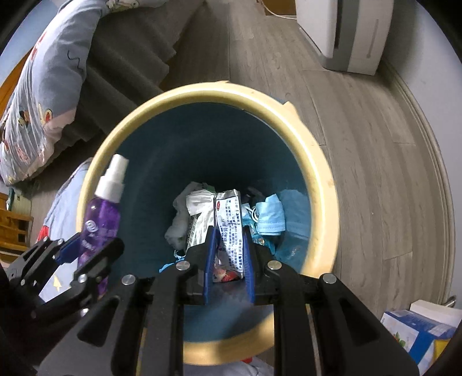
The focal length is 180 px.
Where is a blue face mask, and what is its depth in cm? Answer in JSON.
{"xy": [268, 217], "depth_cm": 22.7}
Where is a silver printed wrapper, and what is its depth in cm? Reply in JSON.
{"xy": [231, 228], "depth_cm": 11.8}
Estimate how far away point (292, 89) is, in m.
0.446
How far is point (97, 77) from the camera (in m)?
0.216
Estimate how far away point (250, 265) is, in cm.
8.2
